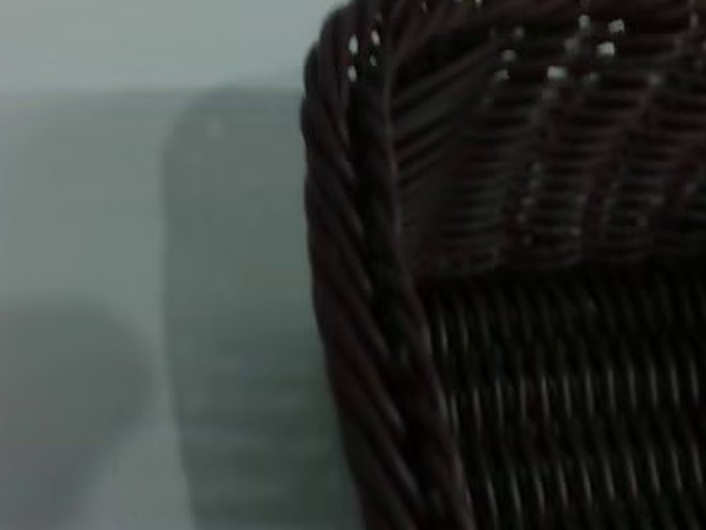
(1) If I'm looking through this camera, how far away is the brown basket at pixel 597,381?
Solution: 0.350 metres.
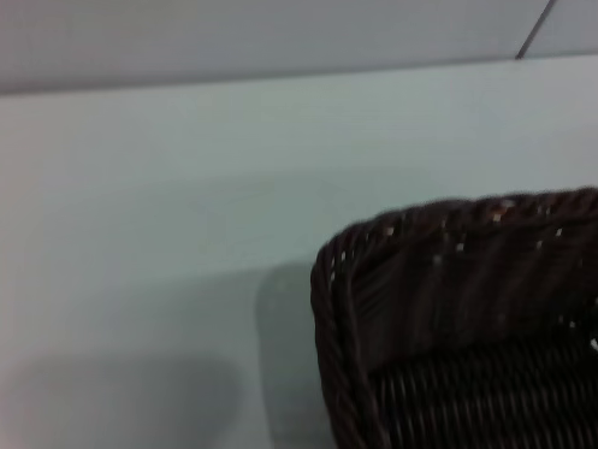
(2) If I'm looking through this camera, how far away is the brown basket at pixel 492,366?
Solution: 0.428 metres.
